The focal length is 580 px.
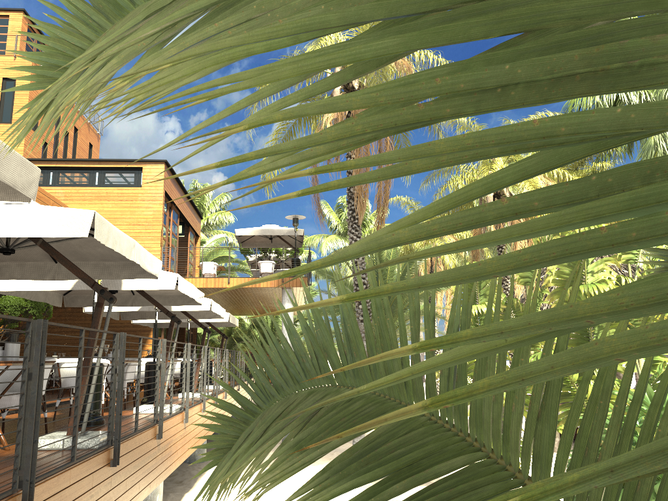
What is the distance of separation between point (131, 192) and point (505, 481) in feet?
62.3

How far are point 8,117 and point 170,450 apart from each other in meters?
25.0

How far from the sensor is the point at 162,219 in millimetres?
18448

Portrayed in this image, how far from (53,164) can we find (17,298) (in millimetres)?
7894

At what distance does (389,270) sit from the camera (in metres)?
17.4

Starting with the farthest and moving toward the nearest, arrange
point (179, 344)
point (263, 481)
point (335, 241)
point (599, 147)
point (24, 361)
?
point (335, 241) > point (179, 344) > point (24, 361) > point (263, 481) > point (599, 147)

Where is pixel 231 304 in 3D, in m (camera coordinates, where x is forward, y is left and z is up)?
(23.70, 4.21, -2.66)

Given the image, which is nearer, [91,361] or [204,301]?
[91,361]

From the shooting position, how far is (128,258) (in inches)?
212

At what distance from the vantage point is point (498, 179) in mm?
304

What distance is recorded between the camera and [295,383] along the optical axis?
142 cm

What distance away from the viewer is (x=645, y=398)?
20.1ft

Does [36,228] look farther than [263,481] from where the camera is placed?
Yes

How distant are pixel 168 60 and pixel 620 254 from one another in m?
8.56

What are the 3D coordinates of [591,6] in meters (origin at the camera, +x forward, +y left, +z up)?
(0.36, -0.16, 0.14)

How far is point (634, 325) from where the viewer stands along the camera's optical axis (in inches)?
293

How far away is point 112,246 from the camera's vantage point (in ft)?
16.0

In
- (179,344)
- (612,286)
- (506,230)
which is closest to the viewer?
(506,230)

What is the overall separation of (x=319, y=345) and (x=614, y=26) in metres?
1.05

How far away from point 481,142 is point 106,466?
17.8ft

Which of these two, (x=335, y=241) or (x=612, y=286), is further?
(x=335, y=241)

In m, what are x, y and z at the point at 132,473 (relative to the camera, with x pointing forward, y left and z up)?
(5.69, 1.99, -2.30)

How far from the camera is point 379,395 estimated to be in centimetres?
109
